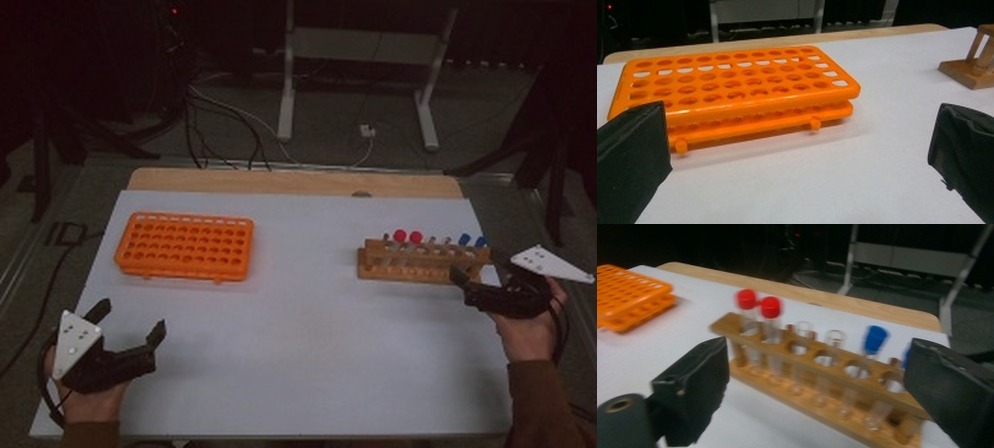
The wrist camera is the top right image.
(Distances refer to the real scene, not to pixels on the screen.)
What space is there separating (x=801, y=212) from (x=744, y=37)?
205.6 cm

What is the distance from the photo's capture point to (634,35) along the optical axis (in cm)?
179.9

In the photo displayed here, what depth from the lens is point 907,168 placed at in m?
0.266

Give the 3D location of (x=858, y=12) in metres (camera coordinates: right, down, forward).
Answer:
(0.601, -0.957, 2.581)

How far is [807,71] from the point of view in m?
0.308

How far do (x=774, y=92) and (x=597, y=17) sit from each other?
1.291 meters

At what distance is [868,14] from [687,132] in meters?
2.719

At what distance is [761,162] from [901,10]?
1.584 meters

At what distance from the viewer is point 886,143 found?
0.293 metres

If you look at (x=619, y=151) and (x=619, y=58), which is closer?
(x=619, y=151)

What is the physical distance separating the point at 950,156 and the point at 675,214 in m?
0.192

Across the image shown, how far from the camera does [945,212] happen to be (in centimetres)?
23.0

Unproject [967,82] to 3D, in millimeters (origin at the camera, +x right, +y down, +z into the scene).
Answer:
(254, -44, 413)

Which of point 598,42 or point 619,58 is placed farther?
point 598,42

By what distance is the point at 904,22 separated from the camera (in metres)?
1.546

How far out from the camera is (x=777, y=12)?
183.4cm

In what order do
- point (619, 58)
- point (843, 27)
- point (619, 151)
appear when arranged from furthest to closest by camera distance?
1. point (843, 27)
2. point (619, 58)
3. point (619, 151)

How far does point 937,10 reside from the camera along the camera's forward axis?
1.335 metres

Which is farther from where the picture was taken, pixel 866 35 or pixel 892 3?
pixel 892 3

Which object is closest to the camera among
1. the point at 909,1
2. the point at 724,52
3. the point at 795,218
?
the point at 795,218

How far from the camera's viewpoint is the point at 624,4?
1.666 meters

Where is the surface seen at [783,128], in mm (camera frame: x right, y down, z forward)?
(-13, 16, 279)

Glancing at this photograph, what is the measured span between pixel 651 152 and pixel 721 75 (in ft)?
0.734
